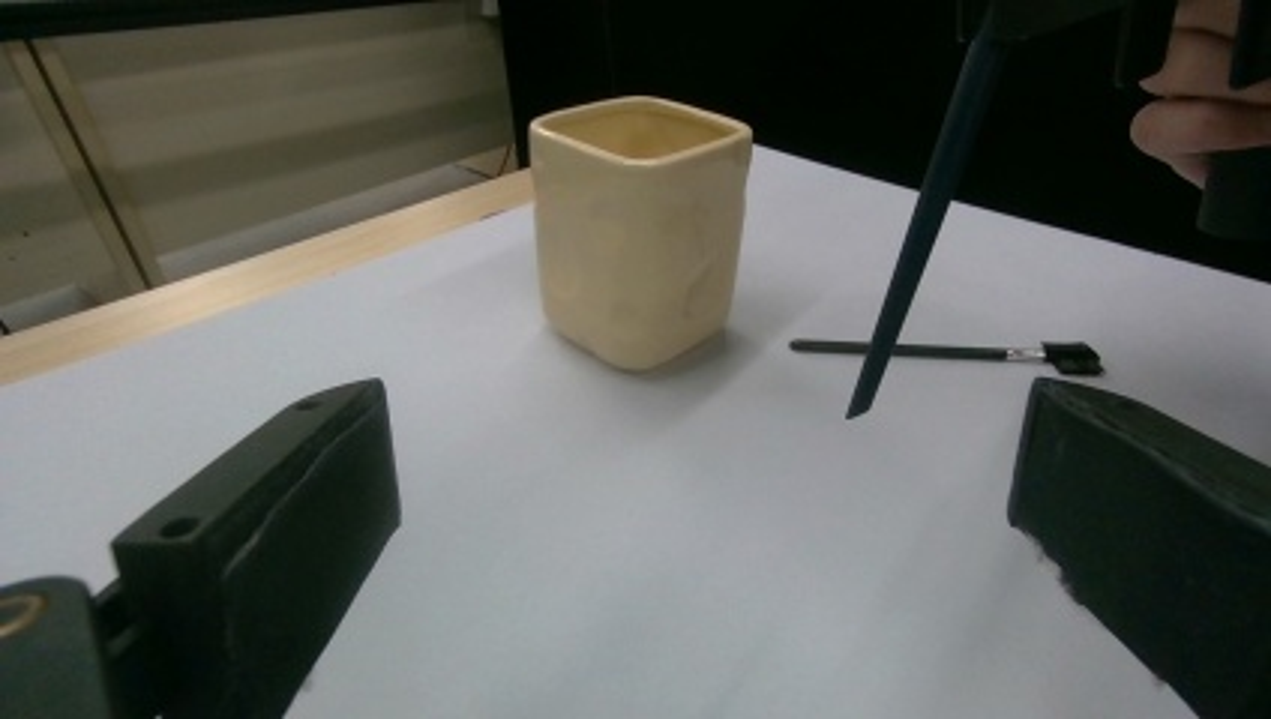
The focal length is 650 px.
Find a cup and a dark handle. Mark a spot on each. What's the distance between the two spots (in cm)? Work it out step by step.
Cup: pixel (660, 304), depth ≈ 29.9 cm
Dark handle: pixel (1233, 217), depth ≈ 20.2 cm
Gap across the image ≈ 17.7 cm
Depth gap = 29.9 - 20.2 = 9.7 cm
Total distance = √(gap across the image² + depth gap²) = √(17.7² + 9.7²) = 20.2 cm
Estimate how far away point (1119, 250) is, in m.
0.45
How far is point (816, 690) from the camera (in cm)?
20.0
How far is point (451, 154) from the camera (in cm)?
168.2
